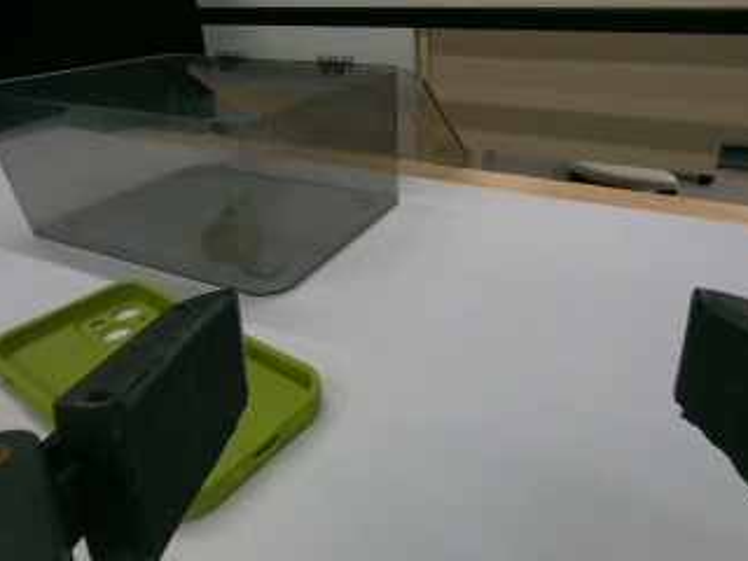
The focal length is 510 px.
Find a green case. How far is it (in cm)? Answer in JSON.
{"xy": [43, 356], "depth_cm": 24.0}
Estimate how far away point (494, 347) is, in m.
0.240
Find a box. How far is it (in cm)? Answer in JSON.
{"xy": [199, 167], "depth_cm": 24.6}
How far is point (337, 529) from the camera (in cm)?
16.3
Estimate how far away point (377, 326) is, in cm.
25.7
